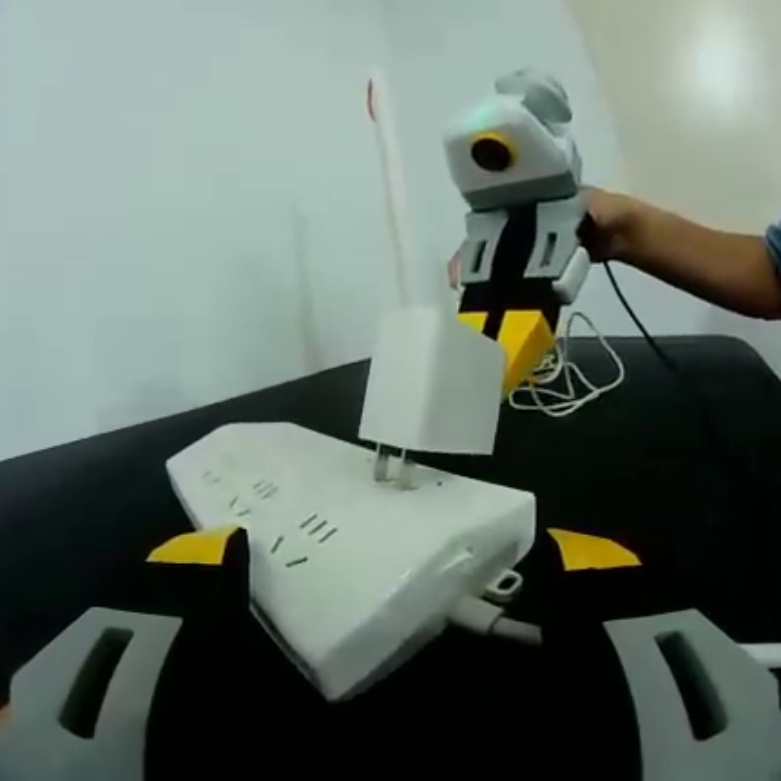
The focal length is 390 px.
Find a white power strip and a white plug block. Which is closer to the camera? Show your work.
White power strip: pixel (361, 564), depth: about 9.8 cm
White plug block: pixel (433, 374), depth: about 13.4 cm
Compare the depths: 9.8 < 13.4
Closer to the camera: white power strip
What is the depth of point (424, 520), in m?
0.11
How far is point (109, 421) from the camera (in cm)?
43.4
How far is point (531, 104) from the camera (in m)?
0.17
